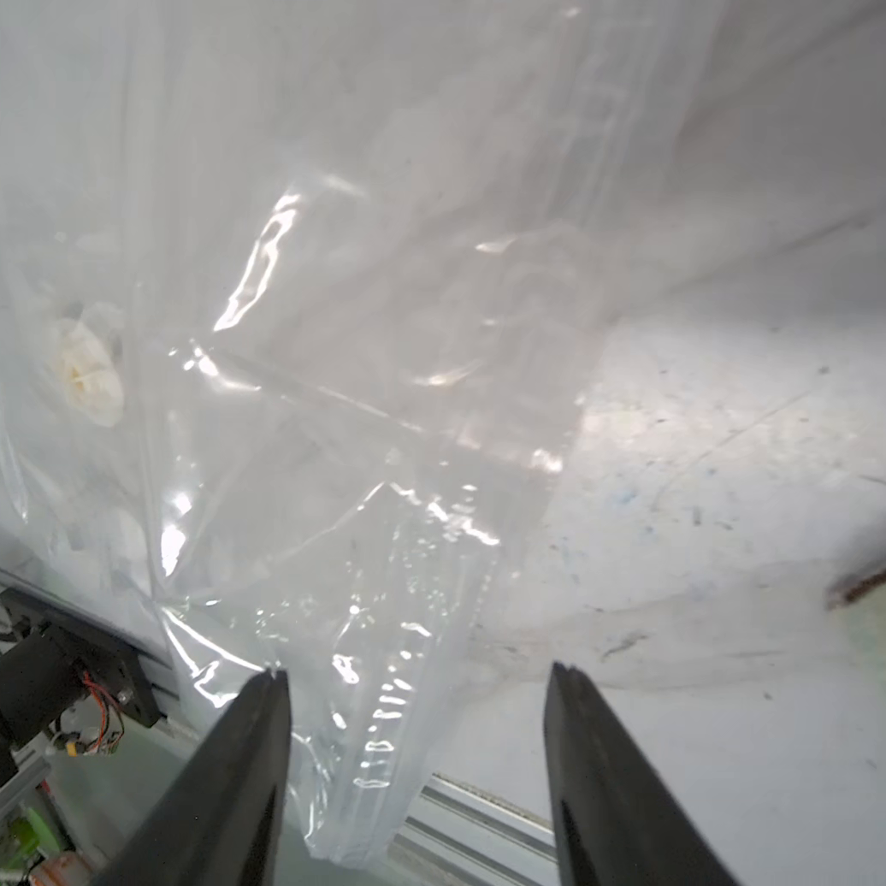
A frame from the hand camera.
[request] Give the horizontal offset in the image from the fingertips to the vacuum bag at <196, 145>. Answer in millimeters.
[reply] left: 80 mm
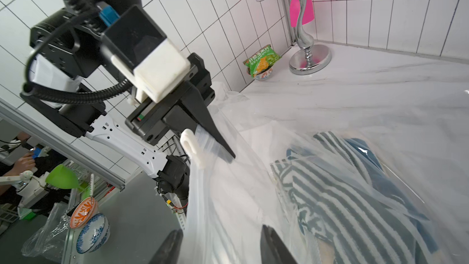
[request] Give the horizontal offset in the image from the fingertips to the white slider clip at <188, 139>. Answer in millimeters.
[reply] left: 30 mm
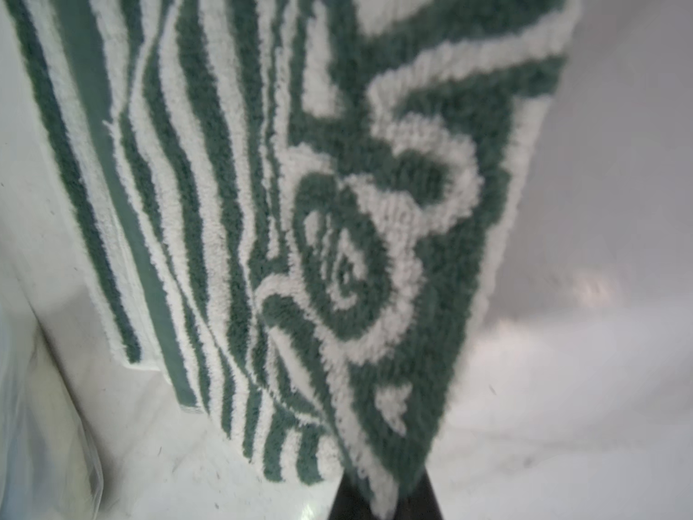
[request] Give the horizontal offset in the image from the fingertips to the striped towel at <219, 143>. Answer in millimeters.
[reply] left: 55 mm
